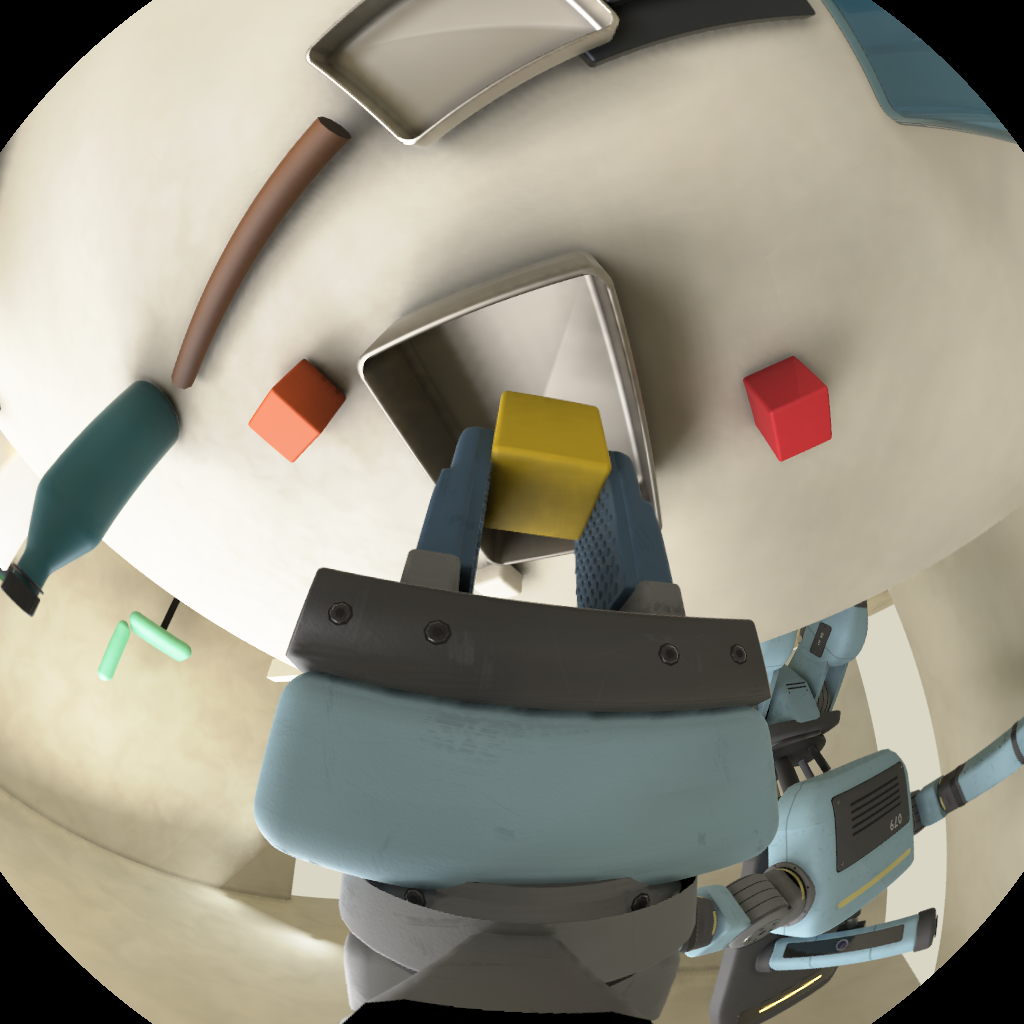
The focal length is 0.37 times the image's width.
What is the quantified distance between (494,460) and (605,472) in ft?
0.105

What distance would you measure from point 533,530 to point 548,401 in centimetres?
4.4

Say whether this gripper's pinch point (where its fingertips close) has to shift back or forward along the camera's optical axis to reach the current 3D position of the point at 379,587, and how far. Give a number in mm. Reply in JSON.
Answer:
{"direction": "back", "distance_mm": 65}

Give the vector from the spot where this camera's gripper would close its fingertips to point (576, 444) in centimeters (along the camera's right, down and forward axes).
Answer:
(1.0, -0.9, -2.1)

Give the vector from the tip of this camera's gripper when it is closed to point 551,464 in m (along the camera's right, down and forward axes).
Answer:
(0.002, -0.003, -0.025)

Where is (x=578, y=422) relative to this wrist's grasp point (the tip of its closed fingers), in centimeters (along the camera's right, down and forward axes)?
(1.2, -1.8, -1.3)

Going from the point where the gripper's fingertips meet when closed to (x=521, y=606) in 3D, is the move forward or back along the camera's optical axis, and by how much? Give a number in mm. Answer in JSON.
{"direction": "back", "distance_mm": 63}

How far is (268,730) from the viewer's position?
2762mm

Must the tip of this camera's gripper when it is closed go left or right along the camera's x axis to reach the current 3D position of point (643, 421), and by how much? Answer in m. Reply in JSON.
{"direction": "right", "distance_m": 0.043}

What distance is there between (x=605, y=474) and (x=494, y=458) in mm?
32

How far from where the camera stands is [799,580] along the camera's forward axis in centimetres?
29.4

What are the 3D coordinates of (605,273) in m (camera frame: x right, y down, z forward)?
(0.030, -0.076, 0.101)

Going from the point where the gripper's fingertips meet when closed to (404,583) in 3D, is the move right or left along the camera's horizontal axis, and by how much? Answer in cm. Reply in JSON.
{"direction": "left", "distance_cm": 2.9}

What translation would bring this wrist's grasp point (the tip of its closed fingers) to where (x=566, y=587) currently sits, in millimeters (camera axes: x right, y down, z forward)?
(37, 75, 184)

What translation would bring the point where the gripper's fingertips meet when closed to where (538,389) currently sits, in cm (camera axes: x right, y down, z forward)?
(0.4, -5.0, 4.9)

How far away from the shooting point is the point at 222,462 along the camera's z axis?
23.2 cm

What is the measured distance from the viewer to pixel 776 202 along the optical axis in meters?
0.095

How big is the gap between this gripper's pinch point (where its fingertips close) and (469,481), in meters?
0.040

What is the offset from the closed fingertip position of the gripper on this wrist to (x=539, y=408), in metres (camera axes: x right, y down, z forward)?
(0.000, -0.023, -0.011)

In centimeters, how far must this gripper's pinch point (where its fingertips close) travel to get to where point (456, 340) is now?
8.4
